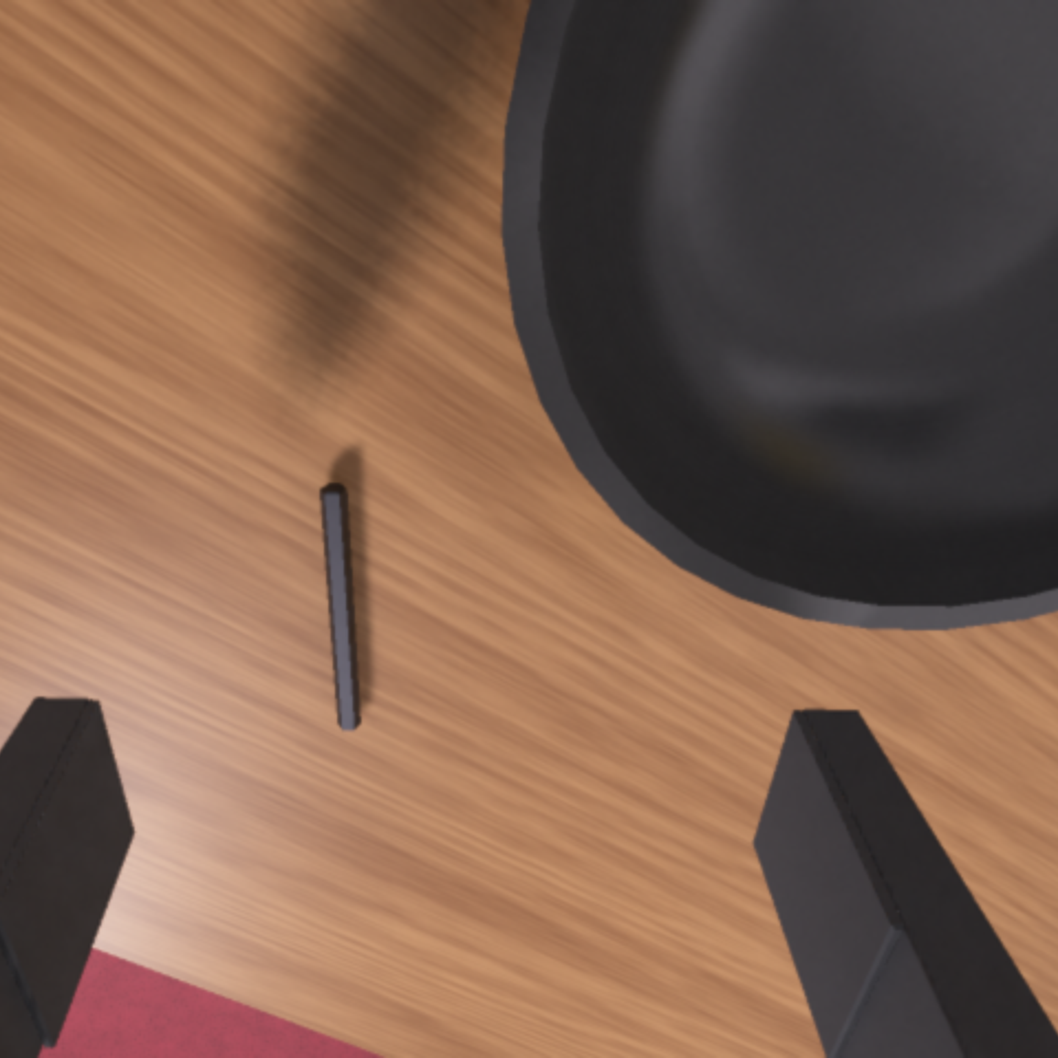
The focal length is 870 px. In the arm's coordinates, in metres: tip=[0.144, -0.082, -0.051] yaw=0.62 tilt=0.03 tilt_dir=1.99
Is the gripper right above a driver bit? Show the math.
Driver bit: pixel (340, 602)
Where the gripper would land: (444, 627)
Offset right in the picture ≈ -0.015 m
Offset up in the picture ≈ 0.007 m
Picture right, in the arm's axes = (cos(yaw), sin(yaw)) = (cos(0.62), sin(0.62)) = (0.814, 0.581)
Picture up, in the arm's axes = (-sin(yaw), cos(yaw)) = (-0.581, 0.814)
Move = offset right · picture right + offset up · picture up = -0.015 · (0.814, 0.581) + 0.007 · (-0.581, 0.814) = (-0.016, -0.003) m
New position = tip + move = (0.144, -0.082) + (-0.016, -0.003) = (0.128, -0.085) m
Length of the move = √((-0.016)² + (-0.003)²) = 0.016 m
Lined up (within 0.02 m)? 0.016 < 0.02, so yes
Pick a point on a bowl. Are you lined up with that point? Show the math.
Bowl: pixel (845, 292)
Where the gripper would land: (444, 627)
Offset right in the picture ≈ 0.043 m
Offset up in the picture ≈ 0.049 m
Picture right, in the arm's axes = (cos(yaw), sin(yaw)) = (cos(0.62), sin(0.62)) = (0.814, 0.581)
Picture up, in the arm's axes = (-sin(yaw), cos(yaw)) = (-0.581, 0.814)
Move = offset right · picture right + offset up · picture up = 0.043 · (0.814, 0.581) + 0.049 · (-0.581, 0.814) = (0.007, 0.065) m
New position = tip + move = (0.144, -0.082) + (0.007, 0.065) = (0.151, -0.017) m
Length of the move = √(0.007² + 0.065²) = 0.065 m
Lined up (within 0.02 m)? 0.065 ≥ 0.02, so no
